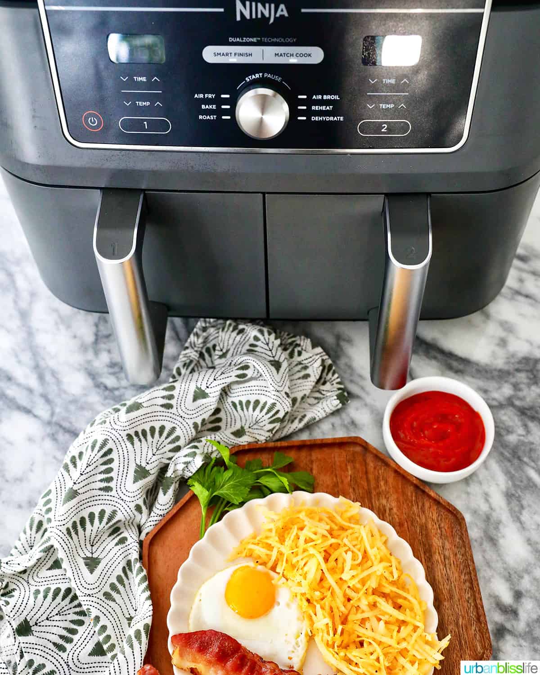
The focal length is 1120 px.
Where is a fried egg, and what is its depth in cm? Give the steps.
Position in the image: (252, 613)
Edges: (204, 583), (306, 646)
Apparent span = √((306 - 204)² + (646 - 583)²) = 120 px
Real span ≈ 8.2 cm
Depth = focal length · real span / apparent span = 1120 · 8.2 / 120 = 76.5 cm
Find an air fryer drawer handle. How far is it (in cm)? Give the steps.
Position in the image: (400, 287)
Edges: (387, 387), (412, 194)
Apparent span = √((412 - 387)² + (387 - 194)²) = 195 px
Real span ≈ 12.9 cm
Depth = focal length · real span / apparent span = 1120 · 12.9 / 195 = 74.1 cm
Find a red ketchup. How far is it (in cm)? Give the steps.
Position in the image: (438, 430)
Edges: (391, 415), (483, 446)
Apparent span = √((483 - 391)² + (446 - 415)²) = 97 px
Real span ≈ 7.2 cm
Depth = focal length · real span / apparent span = 1120 · 7.2 / 97 = 83.1 cm
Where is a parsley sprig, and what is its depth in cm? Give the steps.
Position in the image: (241, 482)
Edges: (193, 491), (310, 474)
Apparent span = √((310 - 193)² + (491 - 474)²) = 118 px
Real span ≈ 8.6 cm
Depth = focal length · real span / apparent span = 1120 · 8.6 / 118 = 81.6 cm
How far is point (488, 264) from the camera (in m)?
0.809
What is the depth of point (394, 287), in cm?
73.5
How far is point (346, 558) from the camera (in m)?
0.763
